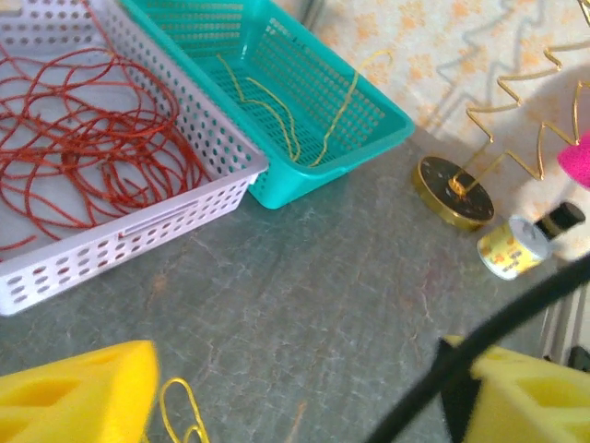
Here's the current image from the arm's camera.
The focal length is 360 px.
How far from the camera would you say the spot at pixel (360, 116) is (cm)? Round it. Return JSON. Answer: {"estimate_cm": 54}
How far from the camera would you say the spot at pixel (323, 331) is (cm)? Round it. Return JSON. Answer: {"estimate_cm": 37}
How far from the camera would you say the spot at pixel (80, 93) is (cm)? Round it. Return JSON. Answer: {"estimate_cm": 43}
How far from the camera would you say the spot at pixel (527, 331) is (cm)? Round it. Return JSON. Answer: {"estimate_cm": 49}
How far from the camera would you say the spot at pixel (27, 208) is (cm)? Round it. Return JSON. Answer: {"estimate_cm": 32}
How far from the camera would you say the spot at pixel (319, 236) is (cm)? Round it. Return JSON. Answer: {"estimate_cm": 45}
